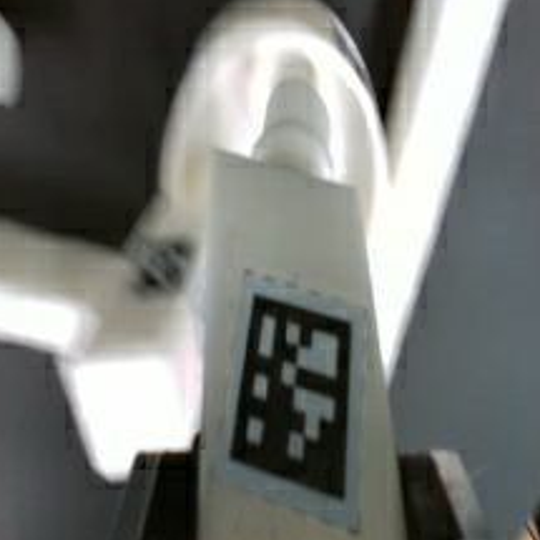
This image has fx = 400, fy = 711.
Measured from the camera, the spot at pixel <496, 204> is 21 centimeters away.
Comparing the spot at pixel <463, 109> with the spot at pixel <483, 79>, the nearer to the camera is the spot at pixel <463, 109>.
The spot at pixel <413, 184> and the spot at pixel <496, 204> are 7 centimeters apart.
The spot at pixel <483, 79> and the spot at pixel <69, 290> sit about 21 centimeters from each other.
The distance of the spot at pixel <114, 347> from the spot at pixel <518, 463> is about 27 centimeters.
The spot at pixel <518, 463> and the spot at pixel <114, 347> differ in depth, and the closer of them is the spot at pixel <114, 347>.
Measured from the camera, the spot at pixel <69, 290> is 21 centimeters away.
